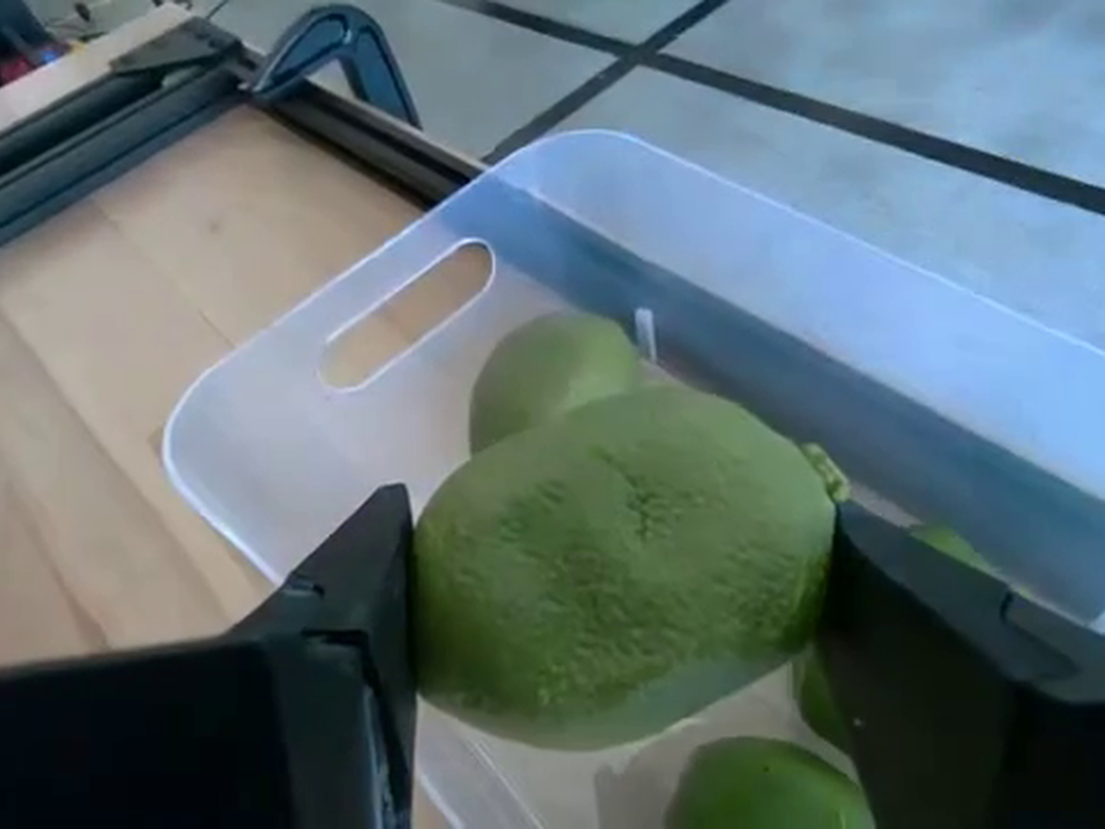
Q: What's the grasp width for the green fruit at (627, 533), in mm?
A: 39 mm
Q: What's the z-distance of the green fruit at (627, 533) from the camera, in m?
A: 0.088 m
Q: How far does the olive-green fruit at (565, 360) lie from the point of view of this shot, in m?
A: 0.195 m
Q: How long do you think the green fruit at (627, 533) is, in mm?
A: 55 mm
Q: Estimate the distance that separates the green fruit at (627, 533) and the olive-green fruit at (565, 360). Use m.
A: 0.112 m
